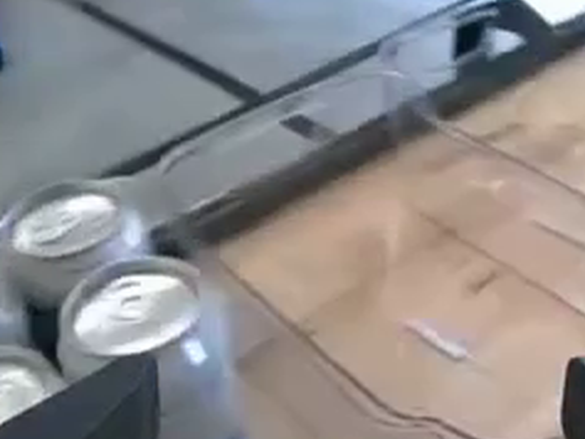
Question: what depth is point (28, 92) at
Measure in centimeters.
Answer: Close to 260.3 cm.

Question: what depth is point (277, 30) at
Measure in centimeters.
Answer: Close to 278.3 cm.

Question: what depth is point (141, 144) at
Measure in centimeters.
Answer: Close to 229.3 cm.

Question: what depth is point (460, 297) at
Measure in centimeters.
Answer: Close to 47.8 cm.

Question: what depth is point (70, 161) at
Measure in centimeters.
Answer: Close to 225.5 cm.

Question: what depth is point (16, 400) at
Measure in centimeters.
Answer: Close to 27.4 cm.

